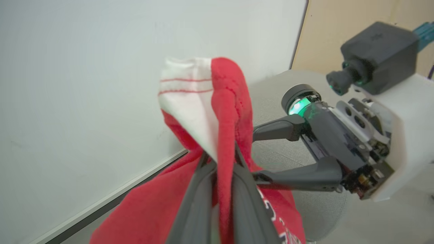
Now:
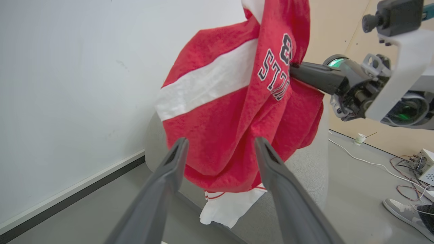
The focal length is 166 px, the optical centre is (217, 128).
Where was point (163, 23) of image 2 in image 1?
[196, 40]
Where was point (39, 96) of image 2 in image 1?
[112, 113]
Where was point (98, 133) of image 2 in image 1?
[152, 138]
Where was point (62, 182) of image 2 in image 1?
[129, 177]
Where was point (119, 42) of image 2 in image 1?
[165, 63]
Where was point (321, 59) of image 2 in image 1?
hidden
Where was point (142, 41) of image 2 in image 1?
[181, 59]
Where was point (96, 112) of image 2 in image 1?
[150, 121]
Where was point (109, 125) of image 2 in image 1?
[160, 130]
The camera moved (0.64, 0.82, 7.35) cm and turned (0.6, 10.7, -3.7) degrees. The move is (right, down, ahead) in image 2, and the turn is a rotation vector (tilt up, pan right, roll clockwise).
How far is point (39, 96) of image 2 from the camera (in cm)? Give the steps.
In image 1: (112, 113)
Lens distortion: too large to triangulate
Estimated depth ~ 36.4 cm
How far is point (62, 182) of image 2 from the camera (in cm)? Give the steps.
In image 1: (129, 177)
Lens distortion: too large to triangulate
Estimated depth ~ 49.0 cm
